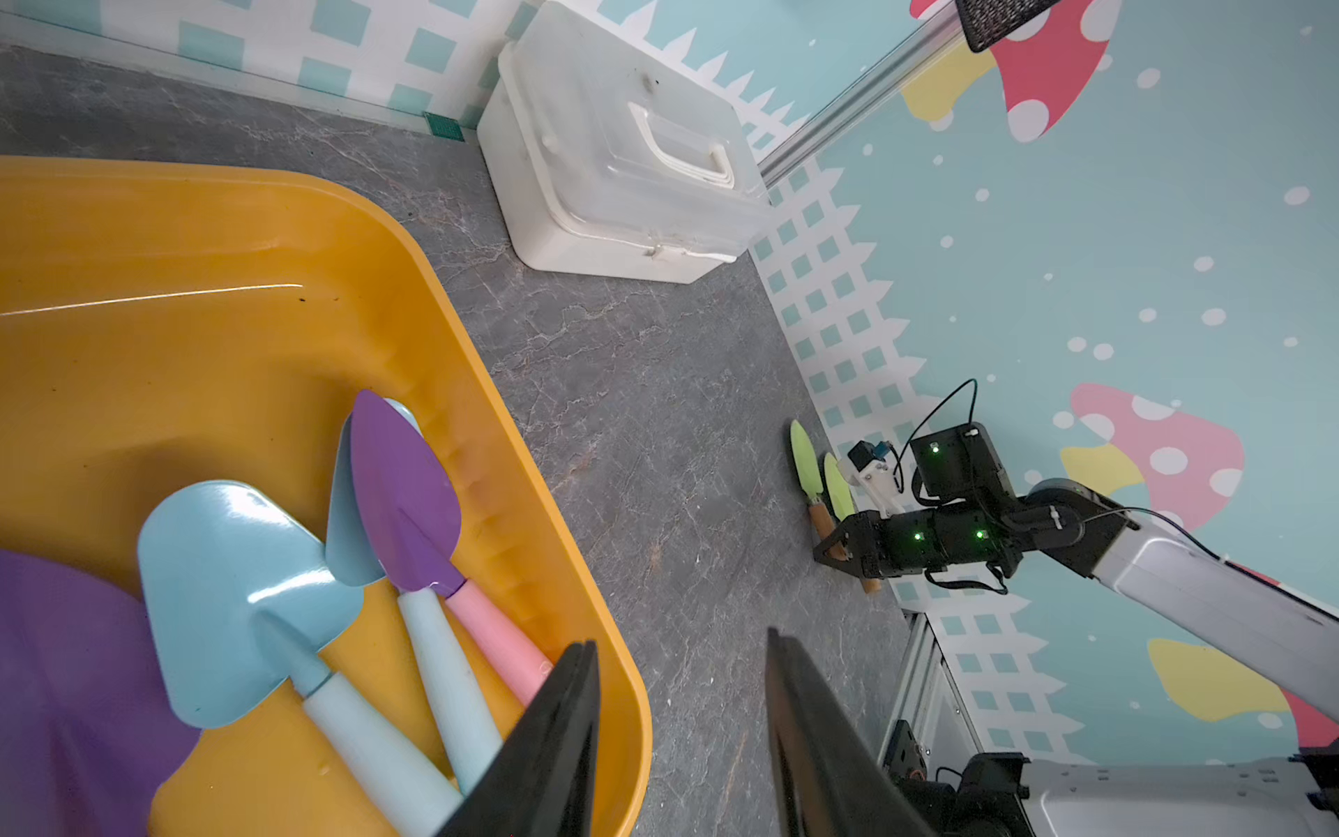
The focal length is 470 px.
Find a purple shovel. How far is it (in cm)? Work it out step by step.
Position in the image: (402, 486)
Edge pixels: (352, 410), (500, 677)
Span in pixels = √((500 − 352)² + (677 − 410)²) = 305 px
Actual span ≈ 16.2 cm
Distance = focal length × actual span ÷ span in pixels = 470 × 16.2 ÷ 305 = 25.0 cm
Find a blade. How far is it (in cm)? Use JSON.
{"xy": [802, 448], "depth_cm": 65.9}
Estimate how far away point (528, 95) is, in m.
0.356
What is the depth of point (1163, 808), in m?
0.386
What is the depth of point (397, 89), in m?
0.374
